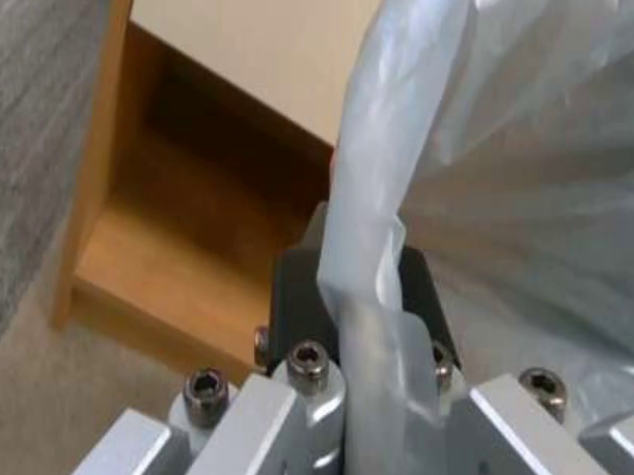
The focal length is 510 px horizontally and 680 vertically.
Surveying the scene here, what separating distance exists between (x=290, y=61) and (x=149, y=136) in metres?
0.31

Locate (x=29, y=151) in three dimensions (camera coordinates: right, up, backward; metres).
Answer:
(-0.336, 0.075, -0.574)

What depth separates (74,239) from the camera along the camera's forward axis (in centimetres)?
42.3

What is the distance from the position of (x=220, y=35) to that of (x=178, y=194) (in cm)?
26.1

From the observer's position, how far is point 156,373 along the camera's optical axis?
0.51m

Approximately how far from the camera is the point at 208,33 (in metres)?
0.32

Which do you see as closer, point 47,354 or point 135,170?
point 47,354

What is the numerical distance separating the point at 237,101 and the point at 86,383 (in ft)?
1.13

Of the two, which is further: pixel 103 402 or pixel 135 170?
pixel 135 170

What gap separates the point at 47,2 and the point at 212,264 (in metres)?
0.45

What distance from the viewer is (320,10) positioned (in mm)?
308

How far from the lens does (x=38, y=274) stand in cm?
50.3

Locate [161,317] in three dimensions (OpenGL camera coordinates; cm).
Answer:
(-14.4, -5.6, -46.5)

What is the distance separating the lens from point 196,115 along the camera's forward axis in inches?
25.28

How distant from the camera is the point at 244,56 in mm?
326

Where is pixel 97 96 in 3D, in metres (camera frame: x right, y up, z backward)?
(-0.154, 0.074, -0.346)

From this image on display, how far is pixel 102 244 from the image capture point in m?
0.47

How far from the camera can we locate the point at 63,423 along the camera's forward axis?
17.43 inches

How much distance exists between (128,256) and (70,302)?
0.205 ft

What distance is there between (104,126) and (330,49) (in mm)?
169
